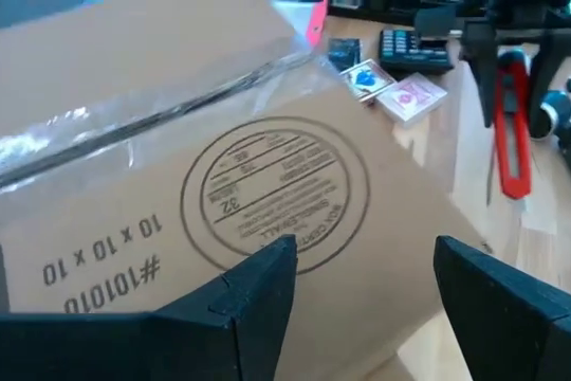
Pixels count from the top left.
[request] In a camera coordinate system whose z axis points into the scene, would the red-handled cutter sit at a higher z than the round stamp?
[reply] Yes
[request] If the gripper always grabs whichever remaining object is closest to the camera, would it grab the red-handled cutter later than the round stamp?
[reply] Yes
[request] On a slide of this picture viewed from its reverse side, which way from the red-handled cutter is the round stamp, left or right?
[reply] Right
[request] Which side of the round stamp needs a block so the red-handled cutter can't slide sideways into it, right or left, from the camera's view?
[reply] Right
